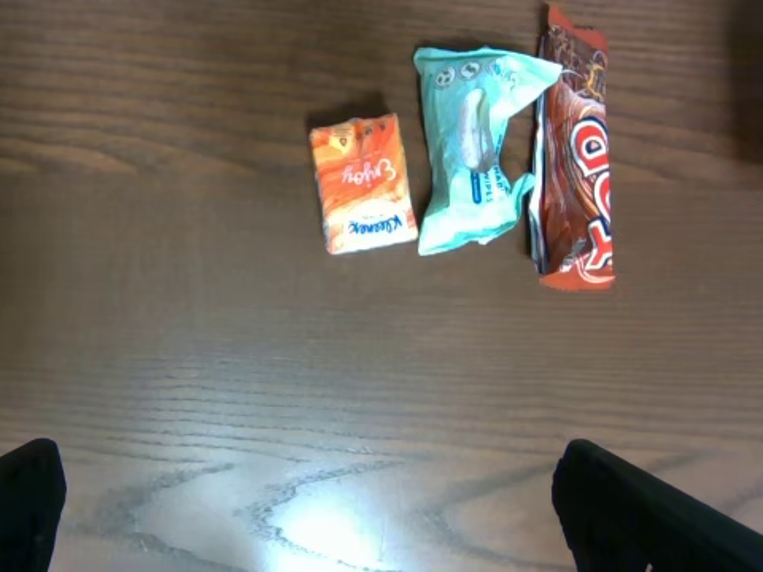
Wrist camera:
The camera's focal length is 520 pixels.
Lining my fingers up with the teal wrapper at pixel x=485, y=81 takes a sideways move of 10 centimetres to the right.
With the gripper as reference, the small orange packet sits to the right.
In this camera frame, the fingers aim at the small orange packet once they move up.
To be level with the small orange packet, the gripper must still advance 23 centimetres.
From the hand camera's perspective, the teal wrapper is offset from the gripper centerline by 5 centimetres up.
